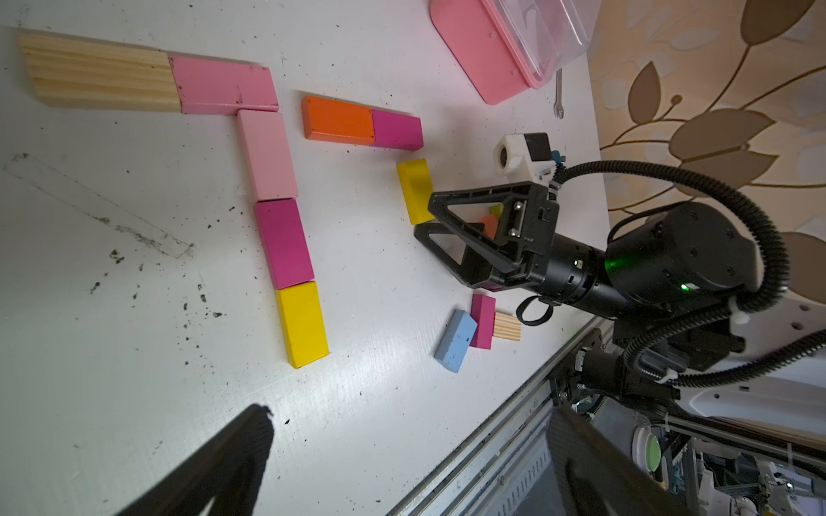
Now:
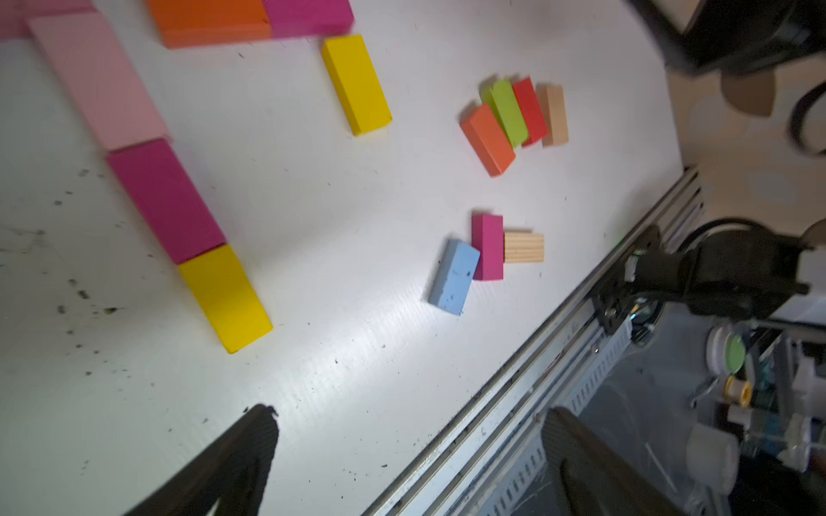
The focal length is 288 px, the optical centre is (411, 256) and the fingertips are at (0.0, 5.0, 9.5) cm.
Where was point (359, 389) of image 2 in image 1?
[372, 422]
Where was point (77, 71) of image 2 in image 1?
[257, 145]
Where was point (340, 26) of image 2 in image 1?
[413, 146]
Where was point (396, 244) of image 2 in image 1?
[419, 305]
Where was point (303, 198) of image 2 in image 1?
[366, 257]
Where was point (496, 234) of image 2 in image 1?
[489, 311]
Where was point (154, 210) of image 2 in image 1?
[275, 246]
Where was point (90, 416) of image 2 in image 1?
[175, 400]
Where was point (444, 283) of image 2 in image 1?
[449, 343]
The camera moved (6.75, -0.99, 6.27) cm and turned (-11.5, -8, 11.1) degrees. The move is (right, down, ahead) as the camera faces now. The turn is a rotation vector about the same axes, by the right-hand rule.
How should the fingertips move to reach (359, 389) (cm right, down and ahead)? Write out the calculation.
In image 1: (372, 422)
Lens distortion: small
Without the rotation = (372, 422) rotated by (11.5, 8, -11.1) degrees = (438, 352)
Shift in x = 438 - 359 = 79 px
Pixels from centre = 438 - 411 = 27 px
Depth = (focal length * move right - pixels from centre * move ahead) / shift = (288 * 6.75 - 27 * 6.27) / 79 = (1944 - 169.29) / 79 = 1774.71 / 79 = 22.5 cm
Right of the camera: about -4.0 cm
Down from the camera: about 9.7 cm
Offset = (right, down, depth) - fingertips = (-4.0, 9.7, 22.5) - (0.0, 5.0, 9.5) = (-4.0, 4.7, 13.0) cm
If I closed now, would that point be between the fingertips? no
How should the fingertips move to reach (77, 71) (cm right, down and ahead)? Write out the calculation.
In image 1: (257, 145)
Lens distortion: small
Without the rotation = (257, 145) rotated by (11.5, 8, -11.1) degrees = (270, 113)
Shift in x = 270 - 77 = 193 px
Pixels from centre = 270 - 411 = -141 px
Depth = (focal length * move right - pixels from centre * move ahead) / shift = (288 * 6.75 - (-141) * 6.27) / 193 = (1944 - (-884.07)) / 193 = 2828.07 / 193 = 14.7 cm
Right of the camera: about -17.1 cm
Down from the camera: about -8.9 cm
Offset = (right, down, depth) - fingertips = (-17.1, -8.9, 14.7) - (0.0, 5.0, 9.5) = (-17.1, -13.9, 5.2) cm
If I closed now, would that point be between the fingertips? no
